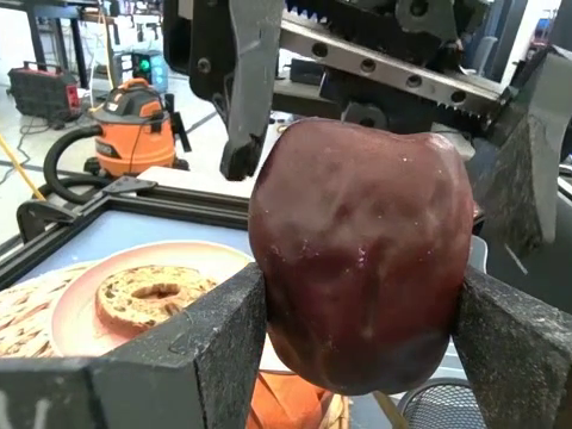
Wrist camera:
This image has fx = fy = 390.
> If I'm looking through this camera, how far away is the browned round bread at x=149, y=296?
around 396 millimeters
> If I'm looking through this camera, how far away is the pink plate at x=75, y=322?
around 362 millimeters
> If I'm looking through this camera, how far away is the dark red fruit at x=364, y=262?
around 84 millimeters
